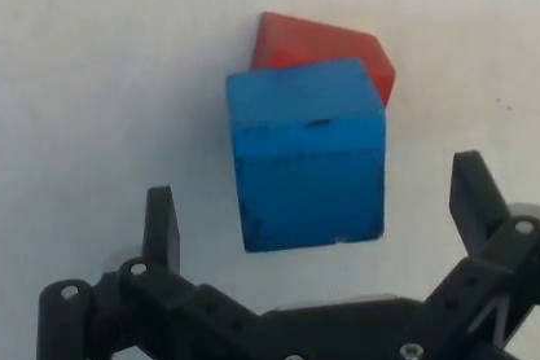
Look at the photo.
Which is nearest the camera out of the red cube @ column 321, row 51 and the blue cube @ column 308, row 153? Should be the blue cube.
